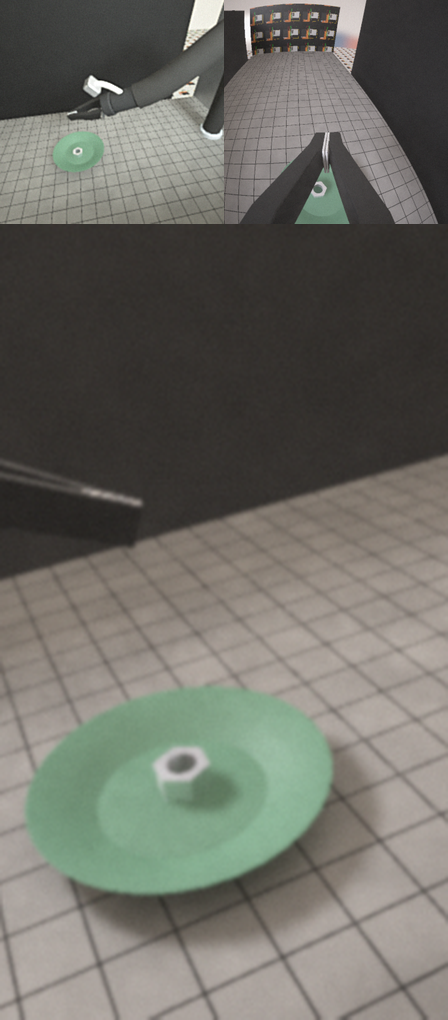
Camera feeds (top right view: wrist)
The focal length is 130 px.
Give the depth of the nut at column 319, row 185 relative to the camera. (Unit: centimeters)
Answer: Around 24.0cm.
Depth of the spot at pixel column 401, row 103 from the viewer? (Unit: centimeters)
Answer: Around 65.9cm.
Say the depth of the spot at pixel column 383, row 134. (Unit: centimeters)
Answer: Around 40.2cm.
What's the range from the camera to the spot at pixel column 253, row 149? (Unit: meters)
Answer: Around 0.288m.
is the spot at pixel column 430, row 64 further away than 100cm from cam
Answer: No.
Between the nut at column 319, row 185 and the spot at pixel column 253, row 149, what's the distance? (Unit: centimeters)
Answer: Around 20.5cm.
